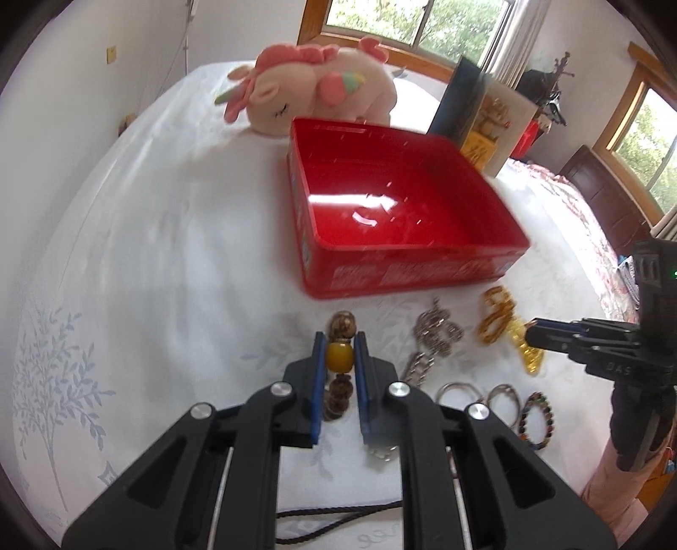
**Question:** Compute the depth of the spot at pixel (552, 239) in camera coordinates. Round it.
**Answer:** about 40cm

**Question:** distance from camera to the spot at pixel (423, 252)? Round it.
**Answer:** about 19cm

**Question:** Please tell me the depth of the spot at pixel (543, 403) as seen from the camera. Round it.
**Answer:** about 20cm

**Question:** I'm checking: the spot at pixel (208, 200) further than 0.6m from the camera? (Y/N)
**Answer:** N

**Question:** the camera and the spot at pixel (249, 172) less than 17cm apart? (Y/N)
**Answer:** N

